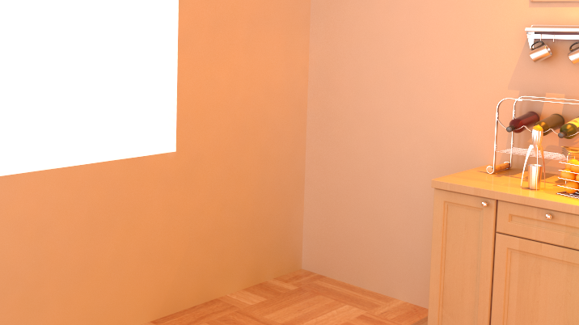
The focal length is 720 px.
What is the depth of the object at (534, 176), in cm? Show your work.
Opposite edges: (536, 163), (532, 189)
Actual span ≈ 11.6 cm
Apparent span = √((536 - 532)² + (189 - 163)²) = 26 px
Depth = focal length · actual span / apparent span = 720 · 11.6 / 26 = 321.2 cm
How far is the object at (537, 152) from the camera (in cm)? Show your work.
Opposite edges: (541, 128), (529, 189)
Actual span ≈ 27.8 cm
Apparent span = √((541 - 529)² + (189 - 128)²) = 62 px
Depth = focal length · actual span / apparent span = 720 · 27.8 / 62 = 322.8 cm
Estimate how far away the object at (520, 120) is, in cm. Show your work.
Opposite edges: (506, 130), (538, 114)
Actual span ≈ 17.5 cm
Apparent span = √((538 - 506)² + (130 - 114)²) = 36 px
Depth = focal length · actual span / apparent span = 720 · 17.5 / 36 = 350.0 cm
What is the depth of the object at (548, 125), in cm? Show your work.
Opposite edges: (534, 129), (562, 115)
Actual span ≈ 14.5 cm
Apparent span = √((562 - 534)² + (129 - 115)²) = 31 px
Depth = focal length · actual span / apparent span = 720 · 14.5 / 31 = 336.8 cm
